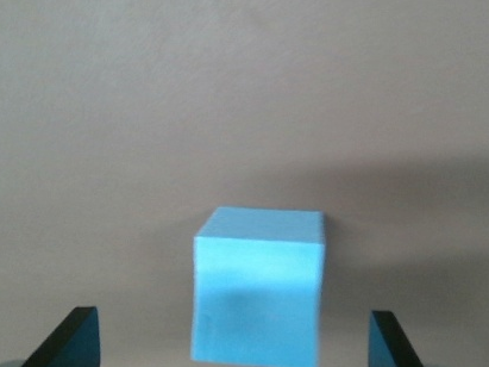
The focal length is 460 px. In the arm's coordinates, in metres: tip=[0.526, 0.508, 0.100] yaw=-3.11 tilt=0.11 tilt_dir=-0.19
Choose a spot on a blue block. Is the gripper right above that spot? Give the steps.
Blue block: at (258, 257)
Spot straight below the gripper: (252, 281)
Error right in the picture ≈ 0.003 m
Error up in the picture ≈ 0.011 m
Picture right, in the arm's axes = (cos(yaw), sin(yaw)) = (cos(-3.11), sin(-3.11)) = (-1.000, -0.032)
Picture up, in the arm's axes = (-sin(yaw), cos(yaw)) = (0.032, -1.000)
Move = error right · picture right + error up · picture up = 0.003 · (-1.000, -0.032) + 0.011 · (0.032, -1.000) = (-0.003, -0.011) m
New position = tip + move = (0.526, 0.508) + (-0.003, -0.011) = (0.523, 0.497) m
Distance to move = √((-0.003)² + (-0.011)²) = 0.011 m
Lined up (within 0.02 m)? 0.011 < 0.02, so yes
